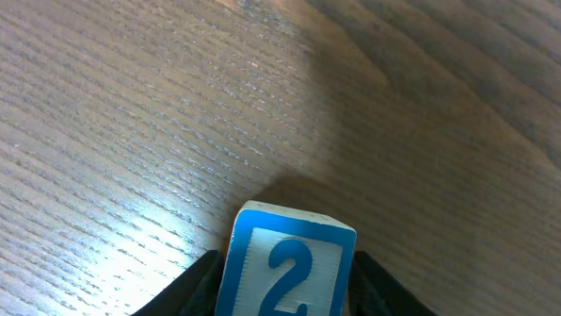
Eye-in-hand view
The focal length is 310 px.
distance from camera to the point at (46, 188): 10.0 cm
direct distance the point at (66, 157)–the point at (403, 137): 11.6 cm
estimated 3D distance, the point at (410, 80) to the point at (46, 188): 13.1 cm
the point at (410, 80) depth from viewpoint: 11.1 cm
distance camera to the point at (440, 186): 10.9 cm
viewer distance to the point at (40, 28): 10.4 cm
